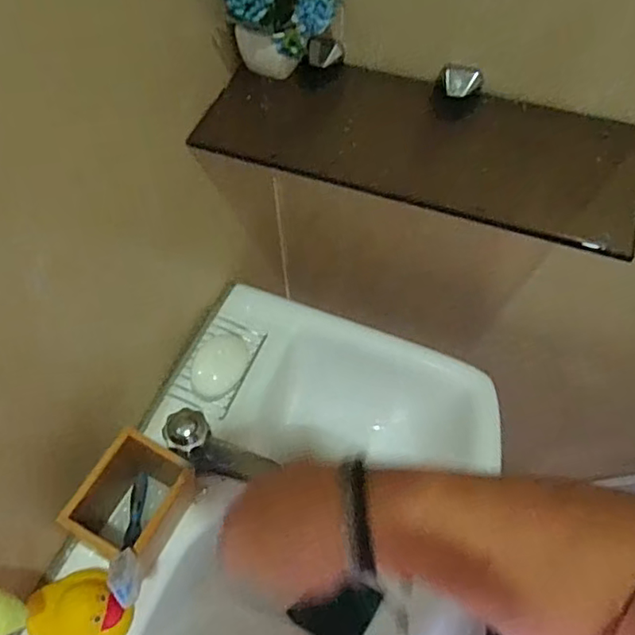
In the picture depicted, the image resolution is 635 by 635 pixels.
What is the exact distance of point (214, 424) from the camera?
0.598 meters

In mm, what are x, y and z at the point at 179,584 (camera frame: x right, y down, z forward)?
(-141, 273, 580)

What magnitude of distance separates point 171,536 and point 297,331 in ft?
0.848

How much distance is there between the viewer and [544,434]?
91.5 centimetres

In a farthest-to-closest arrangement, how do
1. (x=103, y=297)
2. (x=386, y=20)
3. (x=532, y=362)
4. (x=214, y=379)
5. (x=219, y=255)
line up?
(x=532, y=362) > (x=219, y=255) > (x=214, y=379) > (x=103, y=297) > (x=386, y=20)

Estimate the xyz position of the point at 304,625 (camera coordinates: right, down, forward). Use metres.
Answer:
(-0.013, 0.319, 0.591)

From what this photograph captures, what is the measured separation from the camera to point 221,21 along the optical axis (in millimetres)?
494

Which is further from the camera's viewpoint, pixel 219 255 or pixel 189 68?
pixel 219 255

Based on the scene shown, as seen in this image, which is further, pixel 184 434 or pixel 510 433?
pixel 510 433

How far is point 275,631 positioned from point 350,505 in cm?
37.9

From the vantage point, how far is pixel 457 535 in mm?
286

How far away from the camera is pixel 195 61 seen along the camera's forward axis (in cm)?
50.9

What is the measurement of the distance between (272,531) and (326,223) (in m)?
0.386

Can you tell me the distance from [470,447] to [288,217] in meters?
0.374

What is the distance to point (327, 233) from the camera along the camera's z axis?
765 millimetres

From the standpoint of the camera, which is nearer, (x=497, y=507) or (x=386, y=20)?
(x=497, y=507)

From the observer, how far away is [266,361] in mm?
650

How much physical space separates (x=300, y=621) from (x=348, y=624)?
0.050m

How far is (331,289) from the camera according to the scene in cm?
85.7

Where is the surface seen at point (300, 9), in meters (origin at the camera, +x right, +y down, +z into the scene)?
(-0.014, -0.249, 0.450)

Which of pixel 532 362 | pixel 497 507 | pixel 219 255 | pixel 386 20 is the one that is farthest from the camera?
pixel 532 362

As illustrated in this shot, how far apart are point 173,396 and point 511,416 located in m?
0.567

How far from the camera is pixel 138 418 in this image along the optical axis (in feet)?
1.937
